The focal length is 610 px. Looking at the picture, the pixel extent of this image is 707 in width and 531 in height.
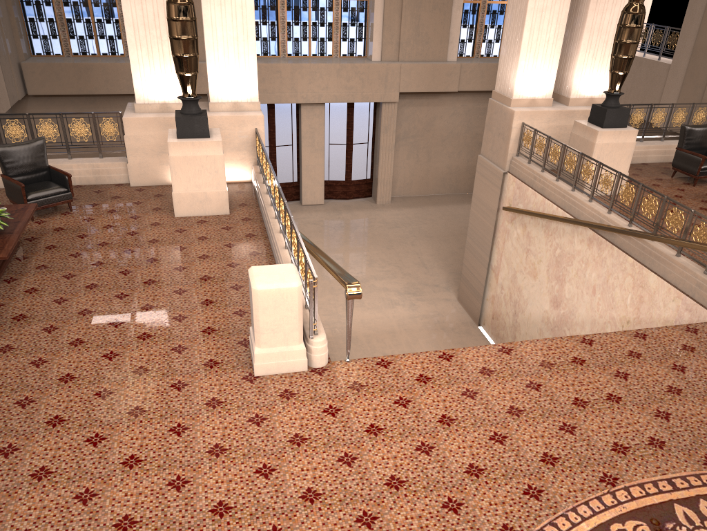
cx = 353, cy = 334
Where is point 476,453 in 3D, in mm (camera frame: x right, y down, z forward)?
(869, 834, 4315)

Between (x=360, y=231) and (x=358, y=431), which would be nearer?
(x=358, y=431)

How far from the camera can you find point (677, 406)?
4859mm

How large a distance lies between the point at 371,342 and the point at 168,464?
714 centimetres

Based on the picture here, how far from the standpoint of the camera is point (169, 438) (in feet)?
14.2

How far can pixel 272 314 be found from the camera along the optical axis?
15.6 ft

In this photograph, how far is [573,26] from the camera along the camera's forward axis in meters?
9.75

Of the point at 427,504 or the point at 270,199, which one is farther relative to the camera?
the point at 270,199

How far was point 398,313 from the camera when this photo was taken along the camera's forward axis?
1197cm

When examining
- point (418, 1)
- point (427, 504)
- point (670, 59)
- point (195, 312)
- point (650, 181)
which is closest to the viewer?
point (427, 504)

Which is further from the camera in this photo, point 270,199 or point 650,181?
point 650,181

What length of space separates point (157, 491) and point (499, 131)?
8506mm

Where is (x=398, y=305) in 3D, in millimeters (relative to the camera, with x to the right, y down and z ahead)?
(909, -592, 12233)

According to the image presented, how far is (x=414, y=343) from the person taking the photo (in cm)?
1105

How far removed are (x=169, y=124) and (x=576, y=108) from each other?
6408mm

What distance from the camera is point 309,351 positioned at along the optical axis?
16.7 feet

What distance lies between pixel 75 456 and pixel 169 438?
2.04 feet

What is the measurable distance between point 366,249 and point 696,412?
10.4 metres

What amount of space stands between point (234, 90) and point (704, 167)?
24.2 ft

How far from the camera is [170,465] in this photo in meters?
4.11

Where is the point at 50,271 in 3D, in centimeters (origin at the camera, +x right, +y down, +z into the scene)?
(-323, -68, 648)

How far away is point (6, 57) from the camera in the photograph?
12.8 metres

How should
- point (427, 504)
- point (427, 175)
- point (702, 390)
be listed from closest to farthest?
point (427, 504) → point (702, 390) → point (427, 175)
